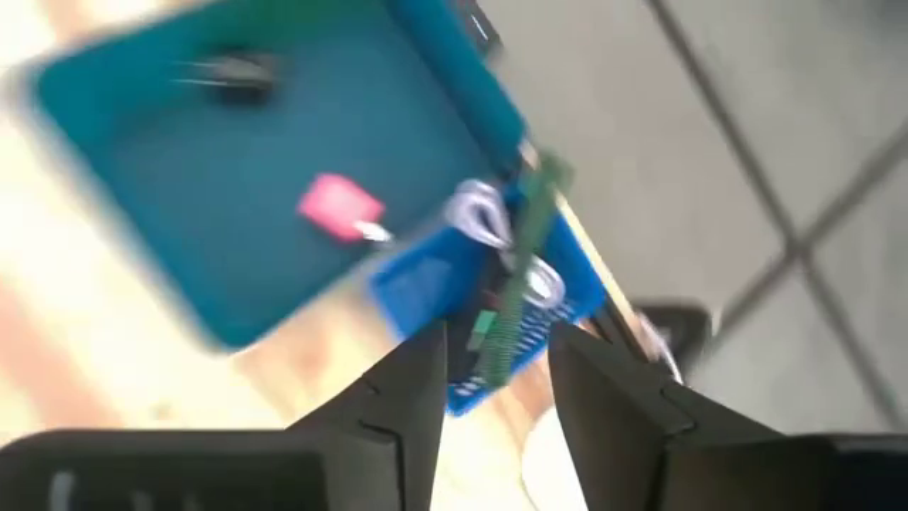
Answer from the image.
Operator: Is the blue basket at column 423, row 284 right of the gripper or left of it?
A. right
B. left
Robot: B
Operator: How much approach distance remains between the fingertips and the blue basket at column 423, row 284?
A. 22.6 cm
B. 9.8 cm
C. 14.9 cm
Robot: A
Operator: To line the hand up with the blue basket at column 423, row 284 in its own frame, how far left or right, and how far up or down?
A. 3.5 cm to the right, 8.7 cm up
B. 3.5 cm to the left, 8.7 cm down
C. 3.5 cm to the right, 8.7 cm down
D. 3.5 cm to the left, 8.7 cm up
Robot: B
